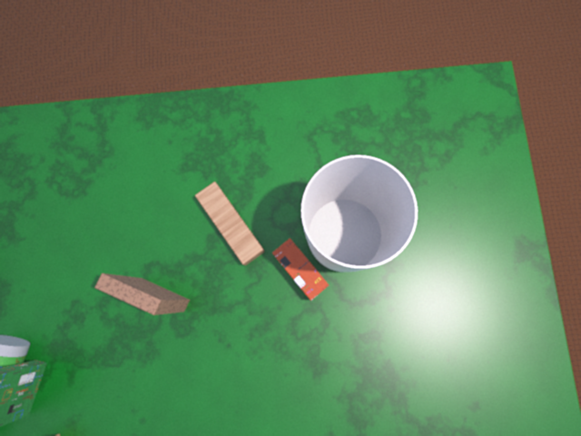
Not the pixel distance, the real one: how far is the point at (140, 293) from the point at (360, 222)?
0.341 meters
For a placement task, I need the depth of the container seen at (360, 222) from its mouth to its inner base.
0.184 meters
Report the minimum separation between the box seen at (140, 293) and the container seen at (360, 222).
0.199 meters
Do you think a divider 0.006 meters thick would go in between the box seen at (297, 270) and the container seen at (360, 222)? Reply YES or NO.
YES
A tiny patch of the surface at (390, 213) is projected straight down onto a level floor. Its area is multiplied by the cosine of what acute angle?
88 degrees
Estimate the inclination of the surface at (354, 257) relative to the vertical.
90 degrees
